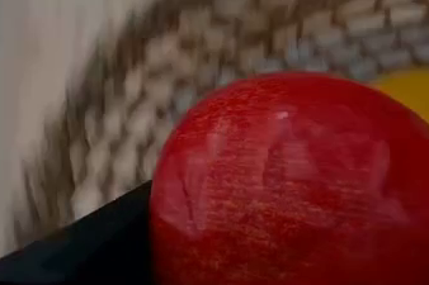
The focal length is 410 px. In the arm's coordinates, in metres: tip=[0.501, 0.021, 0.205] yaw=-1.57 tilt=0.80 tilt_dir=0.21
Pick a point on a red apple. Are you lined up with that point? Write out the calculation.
Red apple: pixel (306, 212)
Spot straight below the gripper: (308, 199)
Offset right in the picture ~ 0.003 m
Offset up in the picture ~ -0.009 m
Picture right, in the arm's axes = (cos(yaw), sin(yaw)) = (cos(-1.57), sin(-1.57)) = (0.001, -1.000)
Picture up, in the arm's axes = (-sin(yaw), cos(yaw)) = (1.000, 0.001)
Move = offset right * picture right + offset up * picture up = 0.003 * (0.001, -1.000) + (-0.009) * (1.000, 0.001) = (-0.009, -0.003) m
New position = tip + move = (0.501, 0.021) + (-0.009, -0.003) = (0.492, 0.018) m
Length of the move = sqrt((-0.009)**2 + (-0.003)**2) = 0.009 m
Lined up (within 0.02 m)? 0.009 < 0.02, so yes
